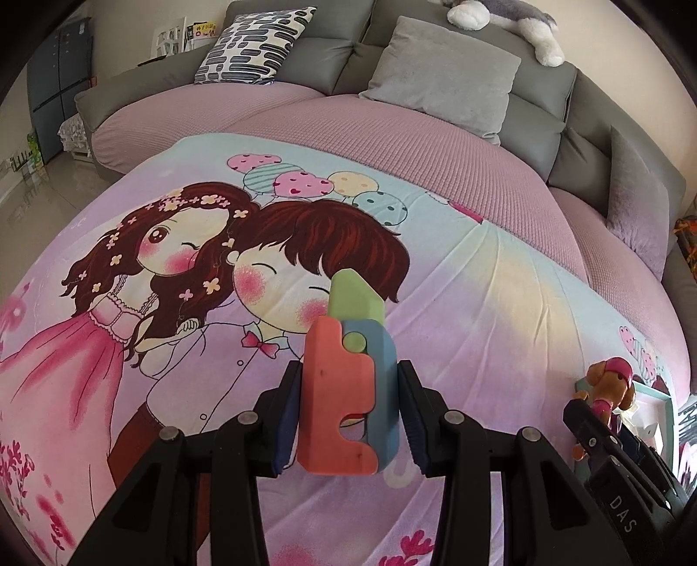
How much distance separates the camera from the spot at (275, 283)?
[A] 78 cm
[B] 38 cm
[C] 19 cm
[C] 19 cm
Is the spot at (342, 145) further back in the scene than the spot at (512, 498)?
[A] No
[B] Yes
[B] Yes
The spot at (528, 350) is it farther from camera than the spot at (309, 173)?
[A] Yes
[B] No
[B] No
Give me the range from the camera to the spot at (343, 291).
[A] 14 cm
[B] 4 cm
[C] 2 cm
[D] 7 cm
[A] 14 cm
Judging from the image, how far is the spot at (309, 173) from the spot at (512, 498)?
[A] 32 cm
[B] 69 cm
[A] 32 cm
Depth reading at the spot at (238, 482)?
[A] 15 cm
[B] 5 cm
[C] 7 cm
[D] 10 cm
[B] 5 cm
